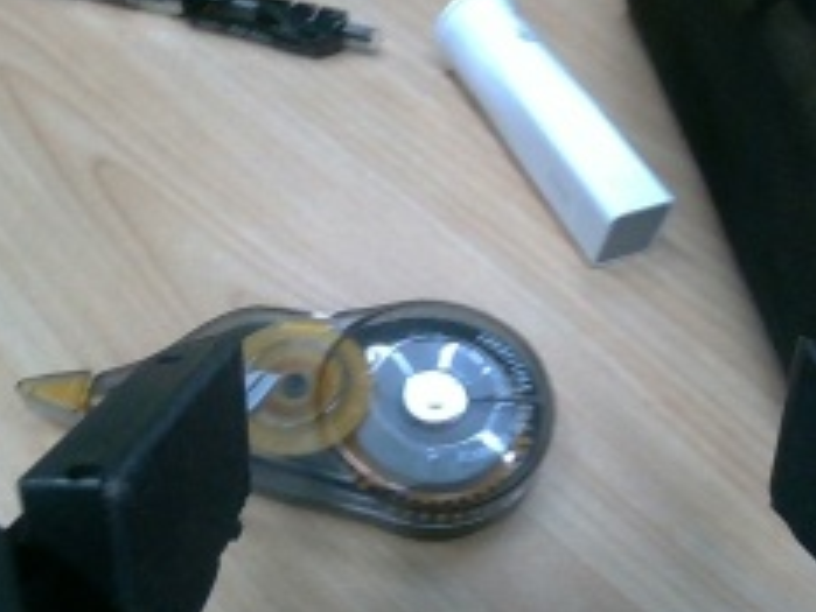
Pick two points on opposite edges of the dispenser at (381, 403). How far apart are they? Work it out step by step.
Real size ≈ 4.3 cm
Edges: (381, 306), (381, 526)
Size in the image = 526 - 306 = 220 px
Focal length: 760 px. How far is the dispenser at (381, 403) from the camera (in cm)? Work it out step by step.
Distance from the camera = focal length × real size / size in the image = 760 × 4.3 / 220 = 14.9 cm
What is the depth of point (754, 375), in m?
0.180
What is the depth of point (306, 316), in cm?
16.2
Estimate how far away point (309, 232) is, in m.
0.191
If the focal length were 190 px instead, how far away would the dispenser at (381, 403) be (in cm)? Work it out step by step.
Distance from the camera = focal length × real size / size in the image = 190 × 4.3 / 220 = 3.7 cm
